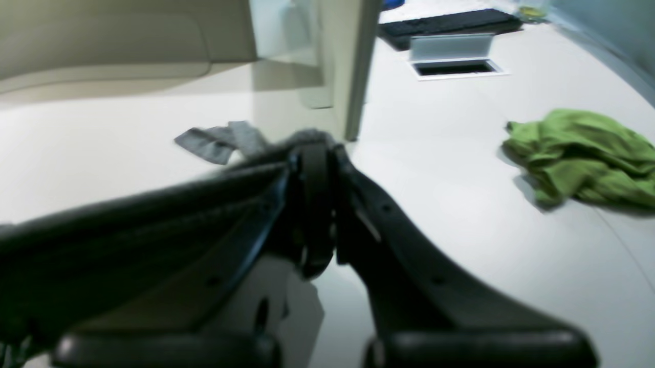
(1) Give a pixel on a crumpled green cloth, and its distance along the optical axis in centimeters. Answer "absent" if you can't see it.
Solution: x=584, y=154, 41.2 centimetres
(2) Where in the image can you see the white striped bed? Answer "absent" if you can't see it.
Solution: absent
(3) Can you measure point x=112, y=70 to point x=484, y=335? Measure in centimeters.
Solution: Around 77.8 centimetres.
